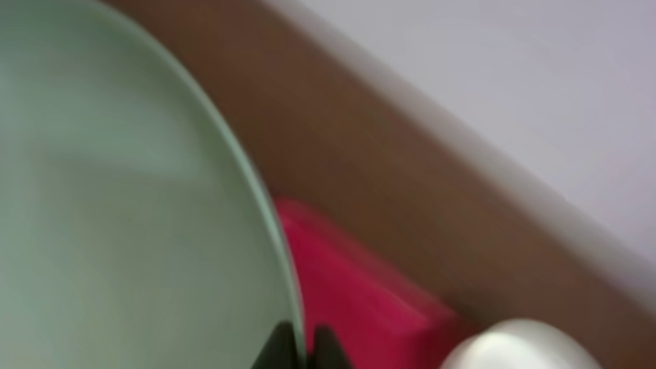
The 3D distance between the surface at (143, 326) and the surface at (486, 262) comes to 45.8 cm.
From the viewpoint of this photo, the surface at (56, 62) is 10.7 cm away.
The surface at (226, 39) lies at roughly 46.9 cm from the camera.
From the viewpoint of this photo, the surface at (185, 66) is 41.3 cm away.
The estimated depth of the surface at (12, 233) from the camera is 12.0 cm.
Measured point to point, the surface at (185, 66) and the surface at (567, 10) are 39.1 cm apart.
